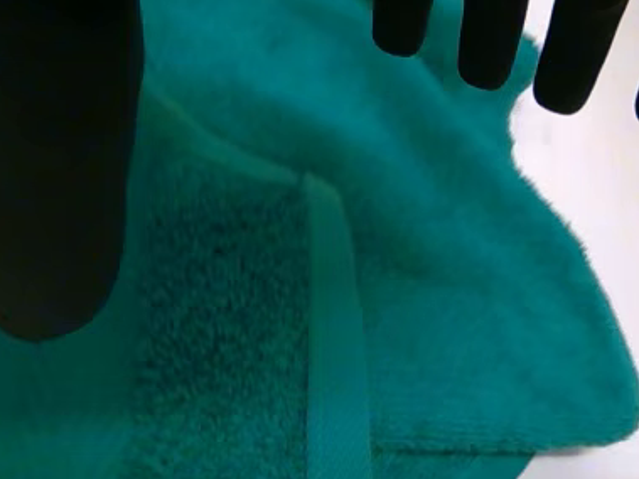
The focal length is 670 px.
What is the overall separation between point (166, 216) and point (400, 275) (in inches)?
3.58

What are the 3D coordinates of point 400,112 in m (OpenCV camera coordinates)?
(0.033, -0.051, 0.267)

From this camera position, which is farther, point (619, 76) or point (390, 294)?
point (619, 76)

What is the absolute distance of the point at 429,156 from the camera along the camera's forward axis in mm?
270

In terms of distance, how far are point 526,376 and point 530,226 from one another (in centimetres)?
6.9

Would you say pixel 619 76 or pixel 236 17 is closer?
pixel 236 17

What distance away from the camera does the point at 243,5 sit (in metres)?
0.239

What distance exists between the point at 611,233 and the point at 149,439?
12.11 inches

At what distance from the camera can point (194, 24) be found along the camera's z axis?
0.222 metres

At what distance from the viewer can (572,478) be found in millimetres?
278

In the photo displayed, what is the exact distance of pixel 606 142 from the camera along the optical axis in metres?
0.417

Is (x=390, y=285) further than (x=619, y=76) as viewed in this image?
No

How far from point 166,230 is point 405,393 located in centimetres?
9.6

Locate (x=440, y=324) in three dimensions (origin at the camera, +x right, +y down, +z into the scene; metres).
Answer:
(0.045, 0.031, 0.241)

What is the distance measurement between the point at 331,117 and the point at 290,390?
10.1cm

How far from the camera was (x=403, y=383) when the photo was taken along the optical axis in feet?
0.728

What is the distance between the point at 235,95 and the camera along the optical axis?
8.62 inches

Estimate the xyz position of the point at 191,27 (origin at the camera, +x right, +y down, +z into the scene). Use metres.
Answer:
(-0.040, -0.068, 0.221)

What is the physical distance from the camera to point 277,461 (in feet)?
0.587

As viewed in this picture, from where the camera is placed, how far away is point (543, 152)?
13.92 inches
